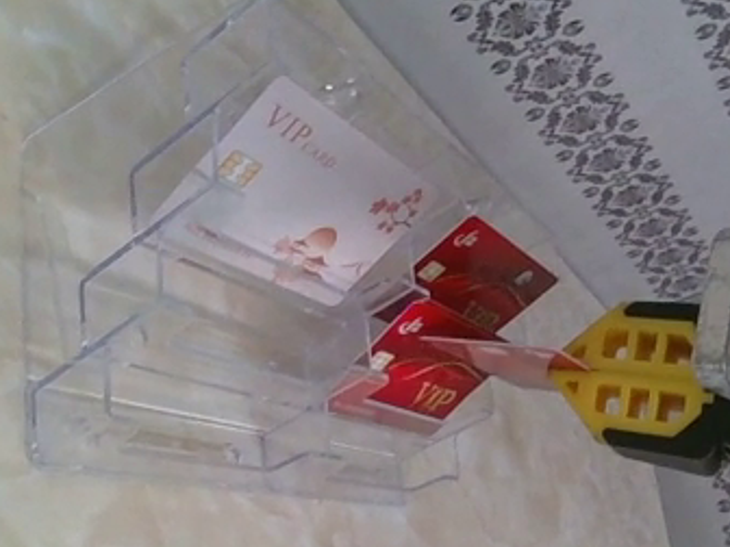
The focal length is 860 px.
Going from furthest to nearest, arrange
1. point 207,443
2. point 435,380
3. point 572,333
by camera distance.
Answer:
point 572,333 > point 435,380 > point 207,443

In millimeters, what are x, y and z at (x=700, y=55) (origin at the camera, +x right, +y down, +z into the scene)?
(244, -158, 632)

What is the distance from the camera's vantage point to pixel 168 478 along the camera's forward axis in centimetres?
26.8

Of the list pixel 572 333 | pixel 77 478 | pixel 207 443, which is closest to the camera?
pixel 77 478

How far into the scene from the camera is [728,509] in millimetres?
816

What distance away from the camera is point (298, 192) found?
250mm

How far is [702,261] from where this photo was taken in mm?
857

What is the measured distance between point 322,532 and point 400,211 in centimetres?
13.3

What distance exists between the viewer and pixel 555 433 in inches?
23.30

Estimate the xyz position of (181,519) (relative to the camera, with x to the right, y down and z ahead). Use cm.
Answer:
(-5.8, 7.8, 26.7)

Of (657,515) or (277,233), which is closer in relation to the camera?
(277,233)

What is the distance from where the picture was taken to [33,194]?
26.6 centimetres

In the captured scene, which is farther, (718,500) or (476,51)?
(718,500)

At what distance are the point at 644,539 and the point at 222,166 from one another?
0.59 metres

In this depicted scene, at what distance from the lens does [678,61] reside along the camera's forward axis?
637 millimetres

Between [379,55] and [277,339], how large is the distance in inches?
10.77

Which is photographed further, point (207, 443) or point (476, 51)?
point (476, 51)

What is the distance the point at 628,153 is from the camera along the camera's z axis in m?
0.72

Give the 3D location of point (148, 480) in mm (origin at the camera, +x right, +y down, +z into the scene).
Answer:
(-67, 64, 262)

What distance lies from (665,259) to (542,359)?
1.956 feet

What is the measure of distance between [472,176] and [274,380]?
13.00 inches

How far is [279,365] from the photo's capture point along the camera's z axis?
342mm

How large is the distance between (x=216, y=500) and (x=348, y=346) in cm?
7.1
